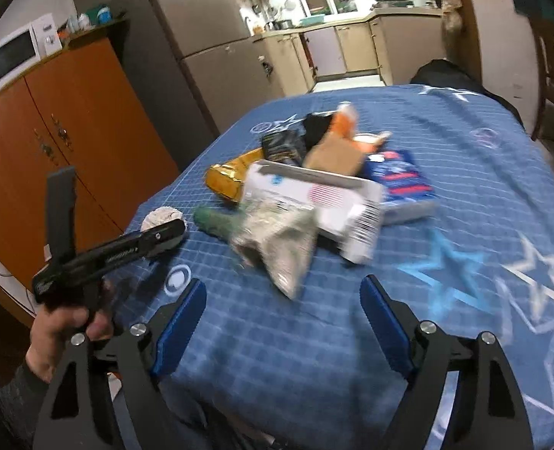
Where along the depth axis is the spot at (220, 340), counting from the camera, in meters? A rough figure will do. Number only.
0.15
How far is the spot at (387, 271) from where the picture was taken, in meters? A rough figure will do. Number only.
0.14
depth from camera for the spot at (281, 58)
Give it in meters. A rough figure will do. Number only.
1.52
